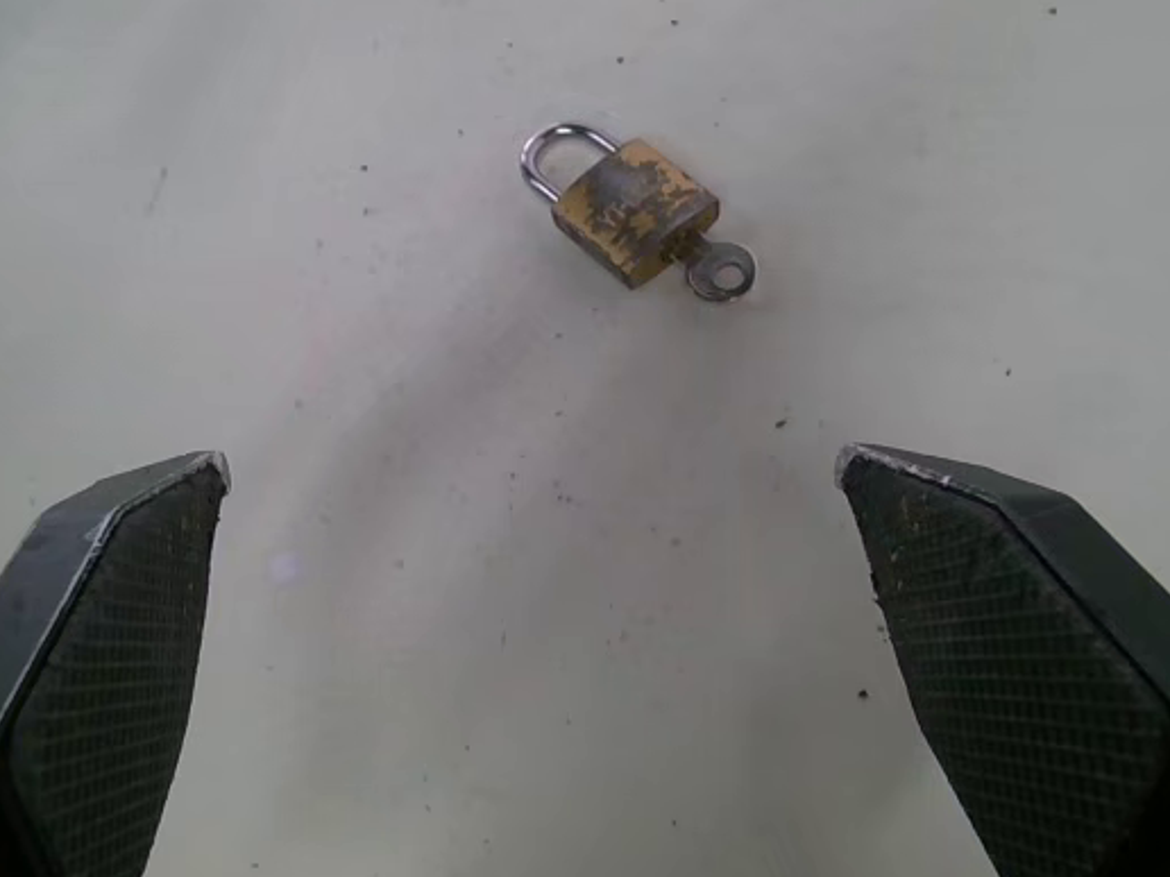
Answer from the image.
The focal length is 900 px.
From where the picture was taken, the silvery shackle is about 7.0in away.
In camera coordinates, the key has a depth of 6.1in.
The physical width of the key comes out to 0.4in.
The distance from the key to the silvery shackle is 1.8in.
